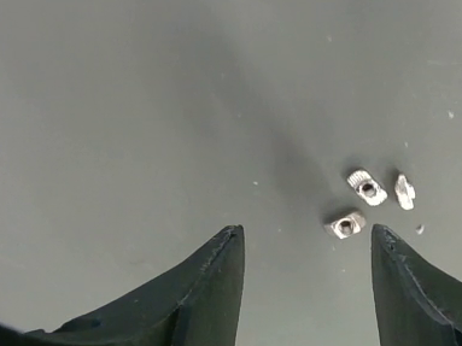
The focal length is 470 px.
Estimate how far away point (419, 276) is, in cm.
10.0
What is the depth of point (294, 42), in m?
0.163
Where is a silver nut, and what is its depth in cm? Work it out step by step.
Position in the image: (362, 182)
Edges: (353, 172), (380, 202)
Apparent size = sqrt((380 - 353)**2 + (202 - 172)**2) = 40 px
Actual size ~ 1.5 cm
Distance from the camera = focal length * actual size / apparent size = 470 * 1.5 / 40 = 17.6 cm
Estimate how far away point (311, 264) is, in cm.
18.7
